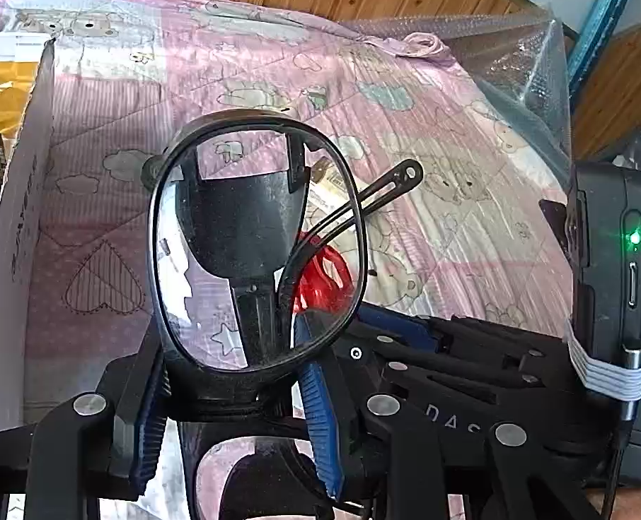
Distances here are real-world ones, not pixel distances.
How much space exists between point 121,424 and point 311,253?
0.058m

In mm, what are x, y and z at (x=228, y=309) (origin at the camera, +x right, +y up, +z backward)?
(-21, -12, -98)

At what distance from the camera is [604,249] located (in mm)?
116

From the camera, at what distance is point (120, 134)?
395 millimetres

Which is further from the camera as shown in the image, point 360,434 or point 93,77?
point 93,77

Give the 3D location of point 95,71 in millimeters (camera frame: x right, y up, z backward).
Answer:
(-265, 226, -434)

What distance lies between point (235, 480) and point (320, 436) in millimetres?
30

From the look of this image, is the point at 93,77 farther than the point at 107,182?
Yes

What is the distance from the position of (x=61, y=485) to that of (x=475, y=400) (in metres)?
0.117

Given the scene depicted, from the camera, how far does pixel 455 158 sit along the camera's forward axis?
63.4 centimetres

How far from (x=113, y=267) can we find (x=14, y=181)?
0.423 feet

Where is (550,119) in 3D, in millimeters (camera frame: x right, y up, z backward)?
(601, 327, -955)

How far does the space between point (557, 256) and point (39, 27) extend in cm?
83.3

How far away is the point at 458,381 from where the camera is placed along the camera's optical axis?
5.72 inches

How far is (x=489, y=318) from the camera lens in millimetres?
465

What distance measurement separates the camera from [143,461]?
0.070 m

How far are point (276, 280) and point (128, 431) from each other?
1.90 inches

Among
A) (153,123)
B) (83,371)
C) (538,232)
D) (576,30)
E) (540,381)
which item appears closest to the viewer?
(540,381)

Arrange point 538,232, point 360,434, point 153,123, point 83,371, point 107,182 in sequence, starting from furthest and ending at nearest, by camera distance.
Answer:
point 538,232 → point 153,123 → point 107,182 → point 83,371 → point 360,434

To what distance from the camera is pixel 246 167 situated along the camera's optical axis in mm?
99

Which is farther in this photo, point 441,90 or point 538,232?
point 441,90

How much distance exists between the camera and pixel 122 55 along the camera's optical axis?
1.536 ft

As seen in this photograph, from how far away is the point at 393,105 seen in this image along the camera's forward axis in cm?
65.3
